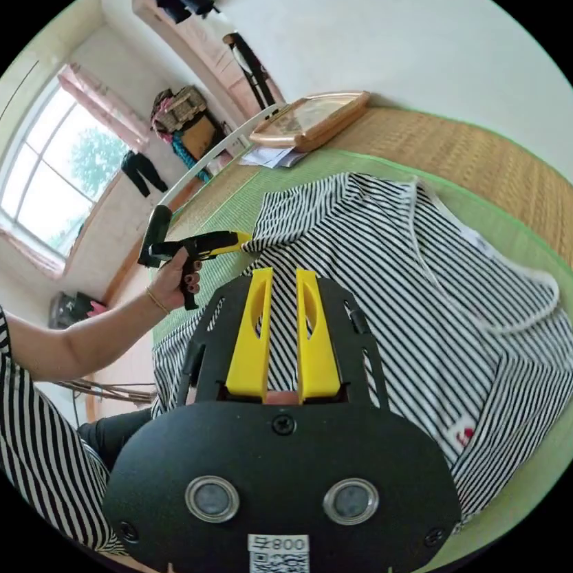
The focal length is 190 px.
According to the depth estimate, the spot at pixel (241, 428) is 0.045 meters from the camera.
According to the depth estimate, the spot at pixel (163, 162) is 2.362 meters from the camera.
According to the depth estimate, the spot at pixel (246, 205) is 0.589 meters from the camera.
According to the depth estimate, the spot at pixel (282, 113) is 0.697 meters from the camera.
